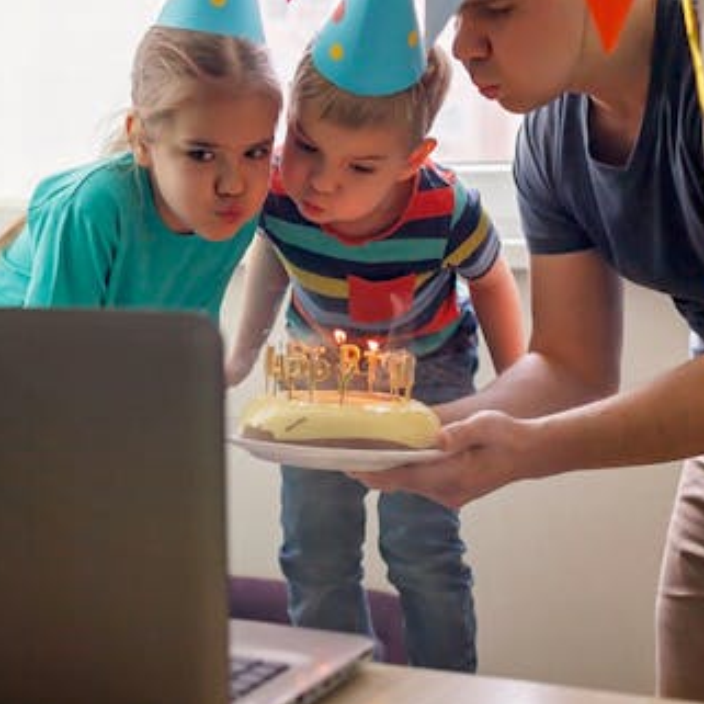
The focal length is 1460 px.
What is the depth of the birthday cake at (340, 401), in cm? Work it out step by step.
Edge pixels: (243, 413), (440, 427)
True size ≈ 19.8 cm
Size in pixels = √((440 − 243)² + (427 − 413)²) = 197 px
Depth = focal length × true size ÷ size in pixels = 1460 × 19.8 ÷ 197 = 146.7 cm
